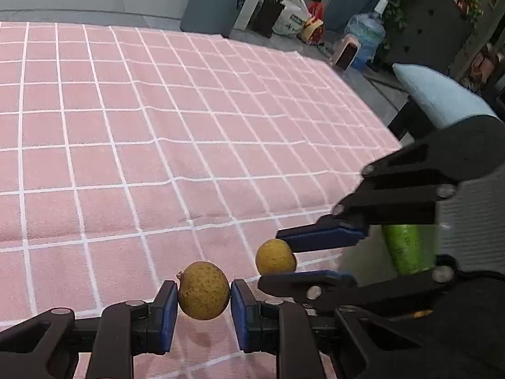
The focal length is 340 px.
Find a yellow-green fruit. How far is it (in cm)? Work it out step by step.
Pixel: (204, 284)
Edge pixels: (202, 261), (205, 319)
Size in the image = √((205 − 202)² + (319 − 261)²) = 58 px
Physical size ≈ 2.7 cm
Depth = focal length × physical size / size in the image = 340 × 2.7 / 58 = 15.8 cm
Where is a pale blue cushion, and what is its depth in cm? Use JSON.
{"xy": [446, 102], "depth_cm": 53.8}
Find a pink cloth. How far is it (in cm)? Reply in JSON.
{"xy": [21, 171], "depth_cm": 22.3}
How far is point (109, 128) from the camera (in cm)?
28.3
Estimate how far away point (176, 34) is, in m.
0.449
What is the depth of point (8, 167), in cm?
22.0
